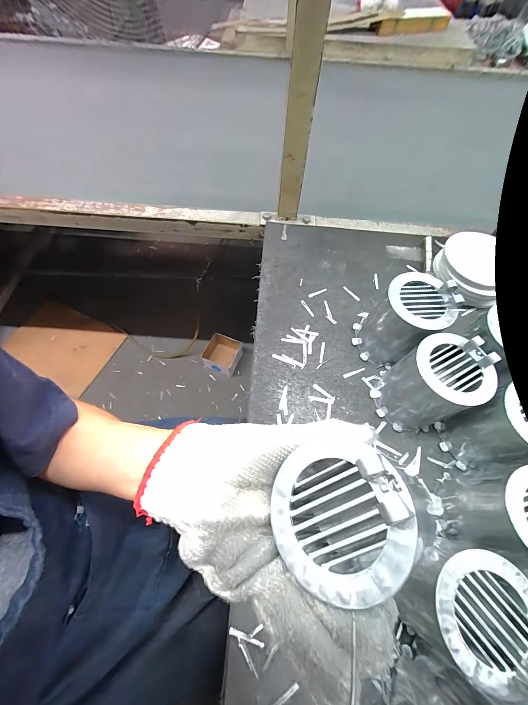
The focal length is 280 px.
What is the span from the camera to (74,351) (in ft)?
4.213

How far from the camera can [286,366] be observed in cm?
42.6

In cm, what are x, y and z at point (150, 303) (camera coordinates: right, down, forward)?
(-54.3, -23.6, 133.2)

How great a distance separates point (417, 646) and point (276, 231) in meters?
0.614

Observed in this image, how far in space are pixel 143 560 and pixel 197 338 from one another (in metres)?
1.026

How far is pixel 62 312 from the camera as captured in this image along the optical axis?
52.49 inches

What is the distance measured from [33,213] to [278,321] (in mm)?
563

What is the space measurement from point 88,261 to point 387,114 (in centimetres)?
165.9

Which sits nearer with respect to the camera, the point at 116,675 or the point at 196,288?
the point at 116,675

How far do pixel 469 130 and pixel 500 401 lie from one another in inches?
42.32

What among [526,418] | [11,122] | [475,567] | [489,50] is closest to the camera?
[475,567]

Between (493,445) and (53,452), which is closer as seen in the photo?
(53,452)

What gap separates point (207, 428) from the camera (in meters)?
0.210

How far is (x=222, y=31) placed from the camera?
3.334 ft

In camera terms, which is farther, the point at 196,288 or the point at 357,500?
the point at 196,288

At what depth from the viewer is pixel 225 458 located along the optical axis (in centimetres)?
19.3

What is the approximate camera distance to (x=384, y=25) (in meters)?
0.941

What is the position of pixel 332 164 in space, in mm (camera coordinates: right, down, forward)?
(246, -676, 1000)

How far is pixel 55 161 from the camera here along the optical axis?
3.317ft

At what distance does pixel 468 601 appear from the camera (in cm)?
22.1

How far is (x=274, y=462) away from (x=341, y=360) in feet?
0.893

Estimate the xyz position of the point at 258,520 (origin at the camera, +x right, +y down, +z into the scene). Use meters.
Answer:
(-0.003, 0.110, 0.183)

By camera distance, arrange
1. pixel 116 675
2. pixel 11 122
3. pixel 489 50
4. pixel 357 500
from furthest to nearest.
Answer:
pixel 489 50 → pixel 11 122 → pixel 116 675 → pixel 357 500
